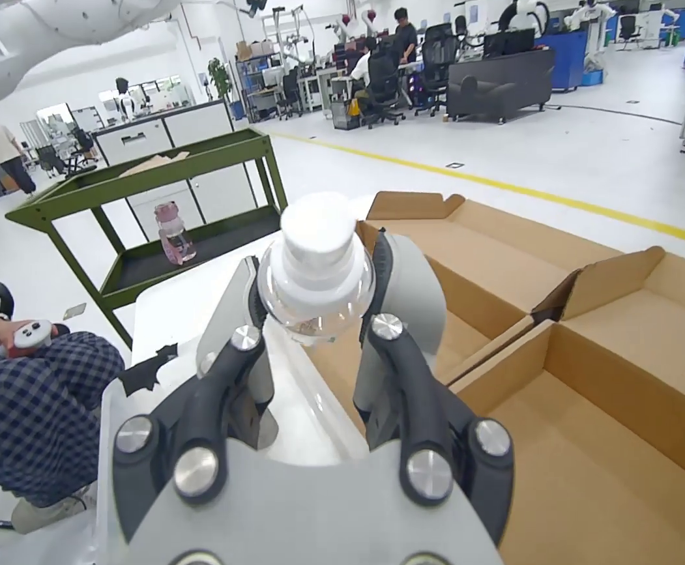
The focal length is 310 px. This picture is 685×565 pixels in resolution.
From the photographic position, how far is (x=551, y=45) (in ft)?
9.745

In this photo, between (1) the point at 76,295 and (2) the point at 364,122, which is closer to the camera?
(1) the point at 76,295

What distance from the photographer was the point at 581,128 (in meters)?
2.405

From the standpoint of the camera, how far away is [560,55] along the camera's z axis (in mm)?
3033

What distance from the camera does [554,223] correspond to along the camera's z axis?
4.878 ft

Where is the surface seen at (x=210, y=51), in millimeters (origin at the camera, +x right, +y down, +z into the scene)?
(-2402, -4191, 5081)

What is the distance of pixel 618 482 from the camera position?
0.811ft

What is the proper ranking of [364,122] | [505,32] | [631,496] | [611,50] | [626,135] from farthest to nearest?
[611,50]
[364,122]
[505,32]
[626,135]
[631,496]

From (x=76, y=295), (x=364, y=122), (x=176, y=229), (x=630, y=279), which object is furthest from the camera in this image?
(x=364, y=122)

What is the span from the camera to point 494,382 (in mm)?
295

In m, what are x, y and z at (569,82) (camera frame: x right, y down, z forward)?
(2.503, -2.189, 3.179)

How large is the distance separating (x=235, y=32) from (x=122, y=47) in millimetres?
1957

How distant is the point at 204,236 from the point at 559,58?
13.348 ft

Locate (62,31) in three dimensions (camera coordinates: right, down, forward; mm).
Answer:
(-441, -393, 403)

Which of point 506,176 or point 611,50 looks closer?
point 506,176

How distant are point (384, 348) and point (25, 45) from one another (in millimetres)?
693

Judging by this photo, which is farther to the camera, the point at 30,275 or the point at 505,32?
the point at 505,32

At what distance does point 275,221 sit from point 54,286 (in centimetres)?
194.4

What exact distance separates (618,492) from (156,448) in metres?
0.339

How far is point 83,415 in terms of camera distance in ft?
1.794

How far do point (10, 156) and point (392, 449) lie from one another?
19.253 ft

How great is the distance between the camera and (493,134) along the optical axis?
2684mm

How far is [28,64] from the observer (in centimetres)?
40.6
